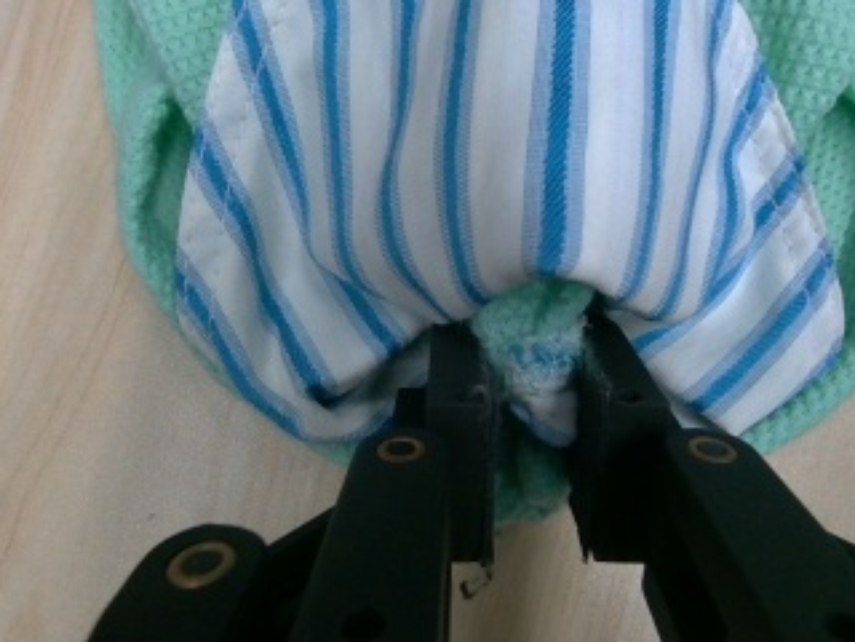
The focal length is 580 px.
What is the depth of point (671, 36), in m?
0.074
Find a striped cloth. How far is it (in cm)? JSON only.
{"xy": [455, 151], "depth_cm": 7.3}
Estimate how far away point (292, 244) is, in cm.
8.8
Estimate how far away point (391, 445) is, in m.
0.074
